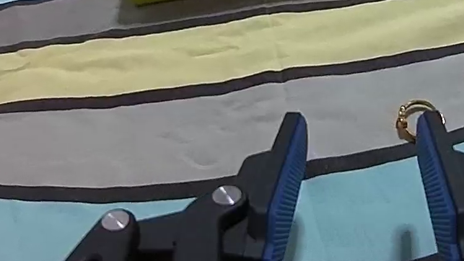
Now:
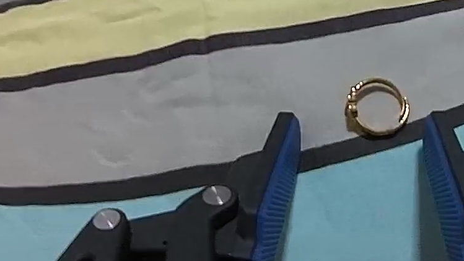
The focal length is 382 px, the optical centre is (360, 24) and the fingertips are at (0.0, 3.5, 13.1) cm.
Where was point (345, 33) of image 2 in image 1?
[392, 67]
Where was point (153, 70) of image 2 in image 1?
[237, 94]
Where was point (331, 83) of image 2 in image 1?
[384, 103]
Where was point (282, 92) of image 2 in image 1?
[346, 110]
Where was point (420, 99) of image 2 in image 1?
[454, 115]
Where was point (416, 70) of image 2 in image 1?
[450, 94]
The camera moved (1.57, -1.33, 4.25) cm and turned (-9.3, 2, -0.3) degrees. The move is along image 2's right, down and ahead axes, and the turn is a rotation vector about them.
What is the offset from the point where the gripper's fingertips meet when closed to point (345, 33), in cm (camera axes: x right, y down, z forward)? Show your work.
Match in image 1: (392, 67)
Lens distortion: small
Corrected for the turn = (392, 67) rotated by (9.3, -2, 0.3) degrees = (378, 5)
Shift in x = 378 - 345 = 33 px
Pixels from centre = 378 - 360 = 18 px
Depth = (focal length * move right - pixels from centre * move ahead) / shift = (382 * 1.57 - 18 * 4.25) / 33 = (599.74 - 76.5) / 33 = 523.24 / 33 = 15.9 cm
Right of the camera = (x - centre x) * depth / focal length = (345 - 360) * 15.9 / 382 = -0.6 cm
Down from the camera = (y - centre y) * depth / focal length = (33 - 24) * 15.9 / 382 = 0.4 cm
Offset = (right, down, depth) - fingertips = (-0.6, 0.4, 15.9) - (0.0, 3.5, 13.1) = (-0.6, -3.1, 2.8) cm
Would closing now pinch that exact spot? no
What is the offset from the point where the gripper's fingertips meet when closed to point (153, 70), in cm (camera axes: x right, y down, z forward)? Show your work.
Match in image 1: (237, 94)
Lens distortion: too large to triangulate
Depth: about 13.4 cm
Right of the camera: about -8.1 cm
Down from the camera: about 1.8 cm
Offset = (right, down, depth) - fingertips = (-8.1, 1.8, 13.4) - (0.0, 3.5, 13.1) = (-8.1, -1.7, 0.3) cm
Would closing now pinch that exact spot? no
